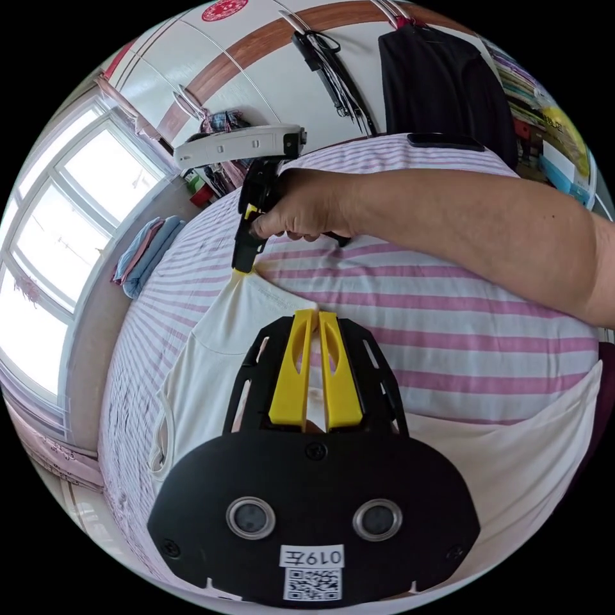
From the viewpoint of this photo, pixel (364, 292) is 179 mm away.
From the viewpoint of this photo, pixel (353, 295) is 183 mm away.
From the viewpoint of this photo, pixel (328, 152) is 381 mm away.
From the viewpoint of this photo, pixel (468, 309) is 123 mm away.
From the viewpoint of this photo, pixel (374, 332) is 158 mm away.
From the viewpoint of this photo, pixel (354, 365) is 82 mm away.
